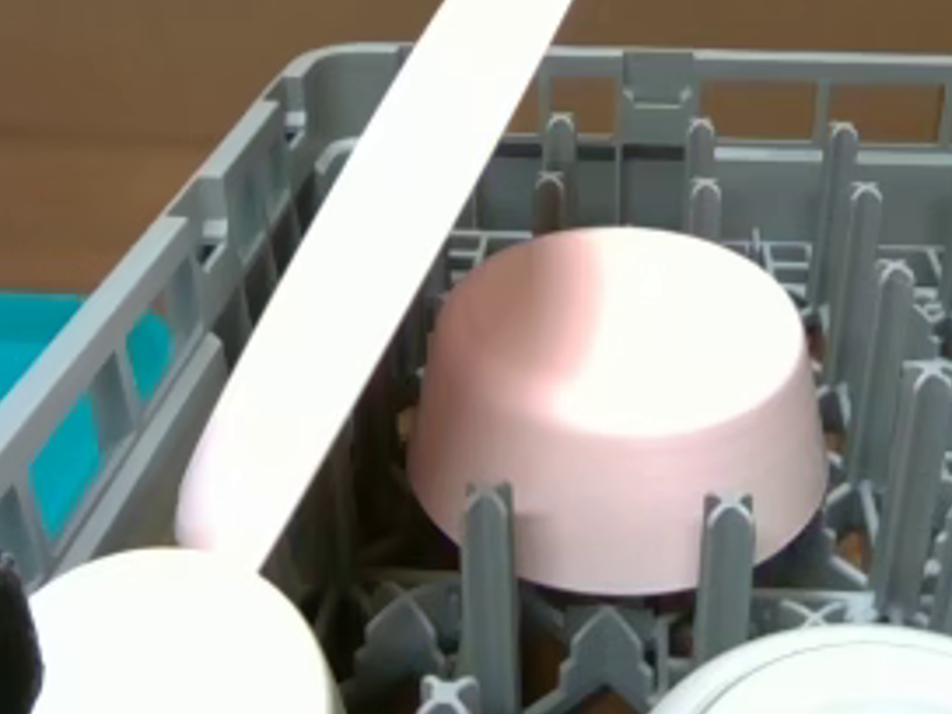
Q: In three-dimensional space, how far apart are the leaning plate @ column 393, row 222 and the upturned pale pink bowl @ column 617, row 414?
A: ~8 centimetres
